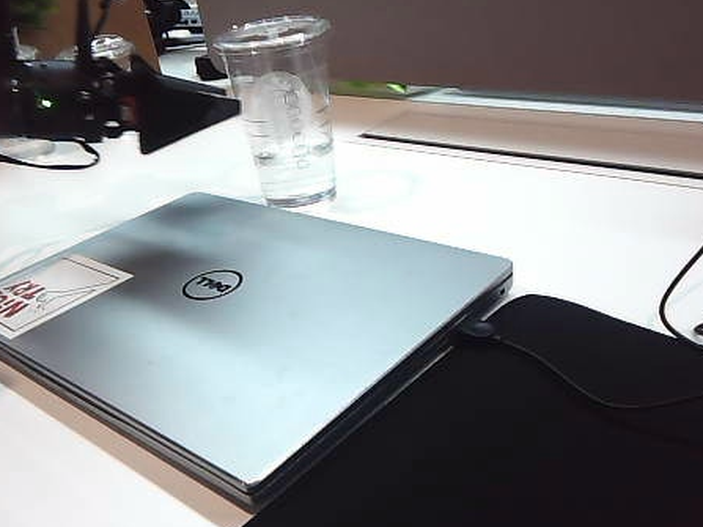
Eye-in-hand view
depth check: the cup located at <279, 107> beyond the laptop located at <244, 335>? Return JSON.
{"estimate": true}
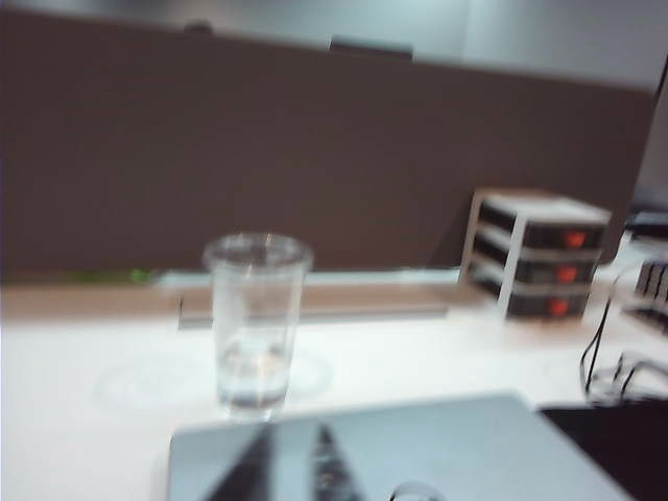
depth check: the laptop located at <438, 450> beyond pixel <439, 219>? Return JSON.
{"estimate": false}
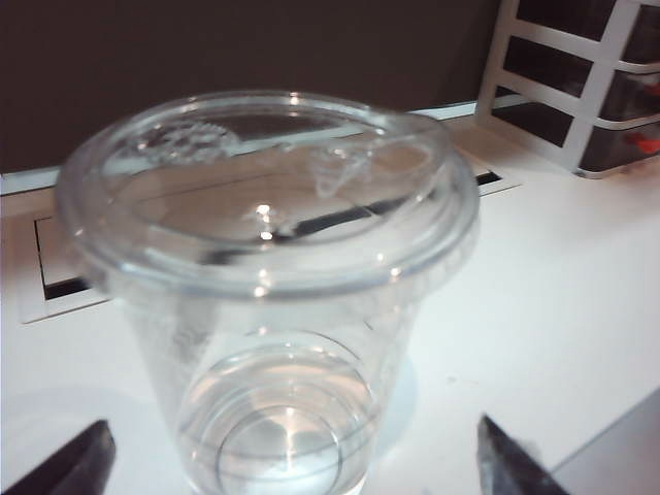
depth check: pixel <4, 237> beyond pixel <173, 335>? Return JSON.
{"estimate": true}
